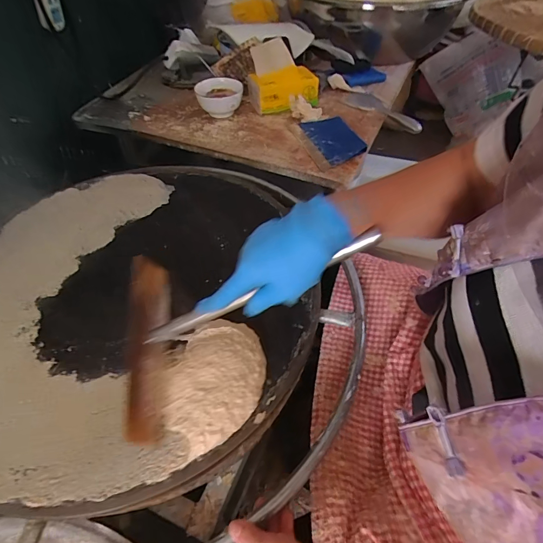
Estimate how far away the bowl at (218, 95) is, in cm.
90.1
